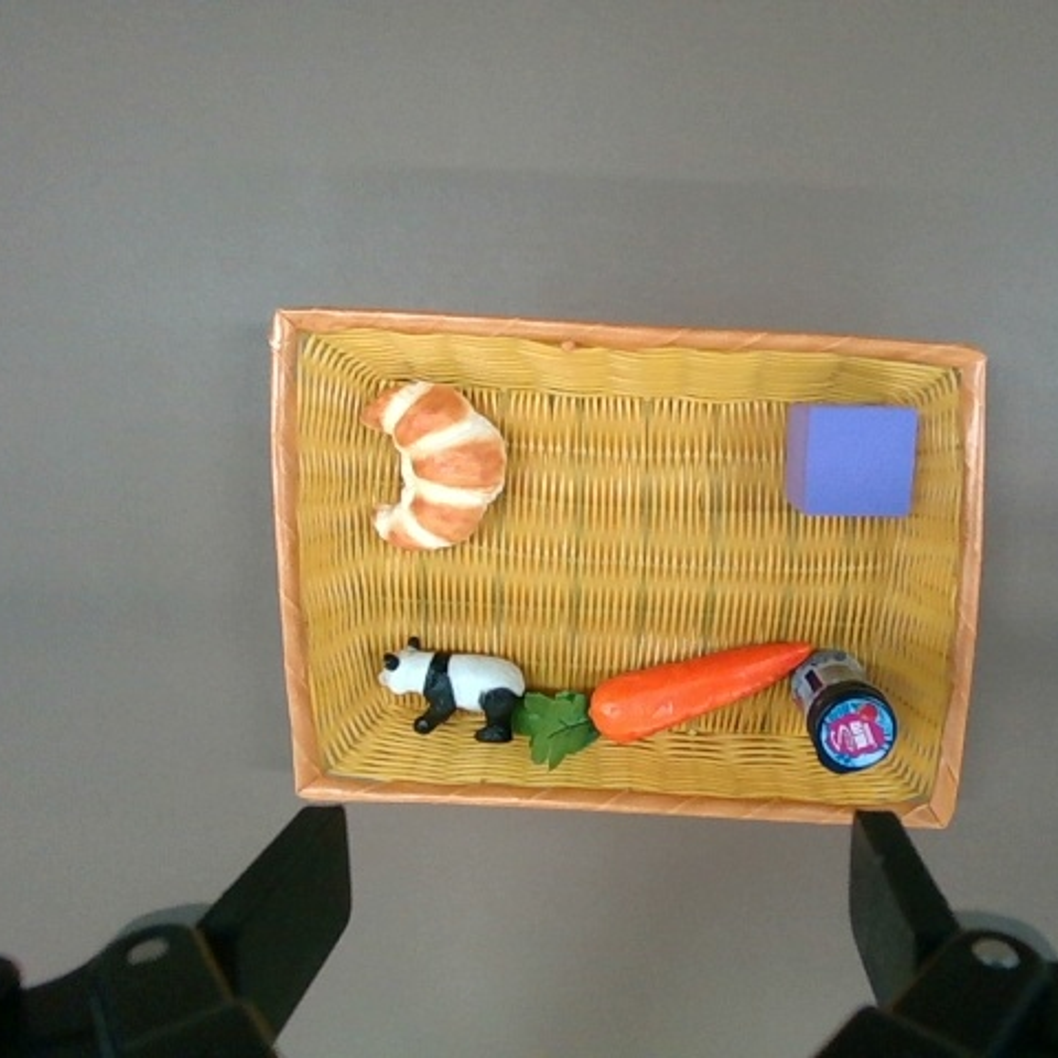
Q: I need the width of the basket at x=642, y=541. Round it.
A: 28 cm
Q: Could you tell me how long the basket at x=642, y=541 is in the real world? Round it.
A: 39 cm
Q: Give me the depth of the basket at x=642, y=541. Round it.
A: 54 cm
